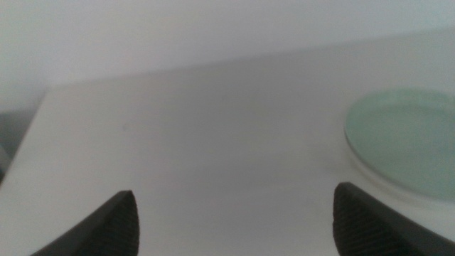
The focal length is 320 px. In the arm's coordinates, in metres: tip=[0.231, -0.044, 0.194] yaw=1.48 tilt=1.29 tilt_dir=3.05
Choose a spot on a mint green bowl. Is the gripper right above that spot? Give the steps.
Mint green bowl: at (400, 124)
Going straight down, the gripper lands: below the image
Error right in the image: about 0.234 m
Error up in the image: about 0.283 m
Image right, in the arm's axes = (cos(yaw), sin(yaw)) = (cos(1.48), sin(1.48)) = (0.091, 0.996)
Image up, in the arm's axes = (-sin(yaw), cos(yaw)) = (-0.996, 0.091)
Move = error right * image right + error up * image up = 0.234 * (0.091, 0.996) + 0.283 * (-0.996, 0.091) = (-0.261, 0.259) m
Goal = tip + move = (0.231, -0.044) + (-0.261, 0.259) = (-0.030, 0.215) m
Length of the move = sqrt((-0.261)^2 + 0.259^2) = 0.368 m
Lined up (within 0.02 m)? 0.368 >= 0.02, so no
